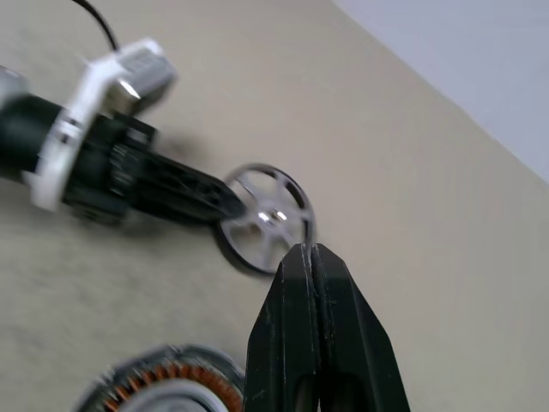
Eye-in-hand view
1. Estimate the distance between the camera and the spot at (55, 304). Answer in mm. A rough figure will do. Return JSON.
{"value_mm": 185}
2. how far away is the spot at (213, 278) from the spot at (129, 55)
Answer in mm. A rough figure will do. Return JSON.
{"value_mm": 146}
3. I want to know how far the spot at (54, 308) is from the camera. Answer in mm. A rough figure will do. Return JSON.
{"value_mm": 183}
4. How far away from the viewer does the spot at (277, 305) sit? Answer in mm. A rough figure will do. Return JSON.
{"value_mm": 71}
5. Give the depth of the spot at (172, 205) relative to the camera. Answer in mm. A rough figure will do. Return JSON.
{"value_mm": 211}
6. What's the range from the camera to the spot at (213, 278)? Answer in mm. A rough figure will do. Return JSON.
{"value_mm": 222}
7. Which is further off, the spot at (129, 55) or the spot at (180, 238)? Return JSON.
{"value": "spot at (180, 238)"}
